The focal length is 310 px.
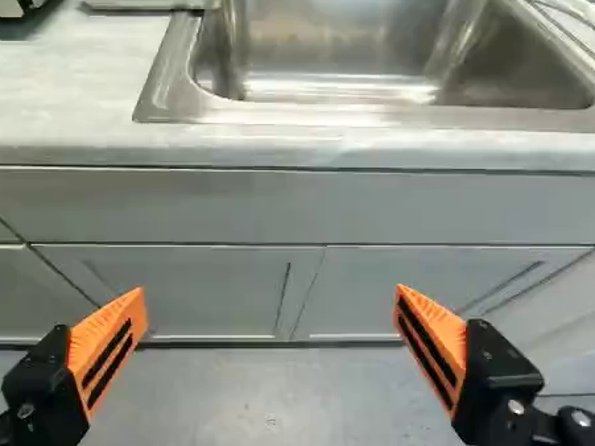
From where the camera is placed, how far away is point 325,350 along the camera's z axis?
3.404ft

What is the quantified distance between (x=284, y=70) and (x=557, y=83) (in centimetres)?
48.5

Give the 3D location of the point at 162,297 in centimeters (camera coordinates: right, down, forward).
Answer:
(-28.3, 15.7, 64.4)

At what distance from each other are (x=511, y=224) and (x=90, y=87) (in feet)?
1.937

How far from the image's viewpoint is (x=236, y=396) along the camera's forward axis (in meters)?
0.924

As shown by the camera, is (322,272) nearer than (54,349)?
No

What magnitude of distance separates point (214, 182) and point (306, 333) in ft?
2.230

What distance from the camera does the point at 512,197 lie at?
1.409 ft

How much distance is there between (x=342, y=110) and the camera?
360 mm

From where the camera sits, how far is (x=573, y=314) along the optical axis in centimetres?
65.4

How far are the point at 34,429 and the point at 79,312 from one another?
29.35 inches

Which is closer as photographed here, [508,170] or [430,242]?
[508,170]

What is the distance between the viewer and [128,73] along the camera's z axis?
0.367 metres

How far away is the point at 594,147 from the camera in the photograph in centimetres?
37.5

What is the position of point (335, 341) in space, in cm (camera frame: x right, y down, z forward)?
(12.2, 38.3, 104.3)

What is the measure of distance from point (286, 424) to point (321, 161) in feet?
2.790

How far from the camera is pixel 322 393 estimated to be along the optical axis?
964 millimetres

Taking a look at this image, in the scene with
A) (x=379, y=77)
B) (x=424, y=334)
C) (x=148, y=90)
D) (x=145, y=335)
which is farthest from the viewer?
(x=145, y=335)

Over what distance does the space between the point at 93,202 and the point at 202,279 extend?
25.8 cm

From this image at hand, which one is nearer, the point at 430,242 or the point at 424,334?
the point at 424,334

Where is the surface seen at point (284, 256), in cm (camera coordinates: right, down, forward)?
(-2.2, 5.6, 52.2)

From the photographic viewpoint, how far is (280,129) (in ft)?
1.097

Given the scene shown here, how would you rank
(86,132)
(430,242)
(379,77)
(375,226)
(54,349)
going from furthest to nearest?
1. (379,77)
2. (430,242)
3. (375,226)
4. (86,132)
5. (54,349)
